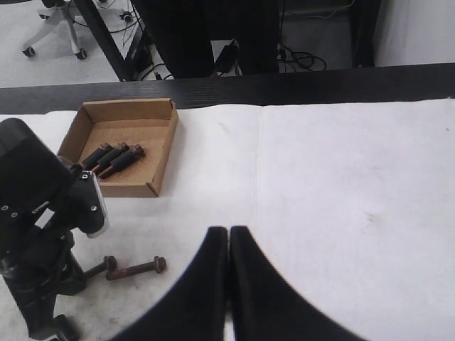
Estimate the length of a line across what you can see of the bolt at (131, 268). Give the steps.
True span ≈ 7.6 cm
Edge pixels: (107, 272), (165, 263)
Span in pixels = √((165 − 107)² + (272 − 263)²) = 59 px
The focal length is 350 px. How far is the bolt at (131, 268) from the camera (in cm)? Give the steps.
Depth = focal length × true span ÷ span in pixels = 350 × 7.6 ÷ 59 = 45.1 cm
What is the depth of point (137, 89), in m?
0.635
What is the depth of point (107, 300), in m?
0.420
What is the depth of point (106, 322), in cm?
40.5
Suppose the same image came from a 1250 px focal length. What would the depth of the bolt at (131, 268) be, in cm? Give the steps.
Depth = focal length × true span ÷ span in pixels = 1250 × 7.6 ÷ 59 = 161.0 cm
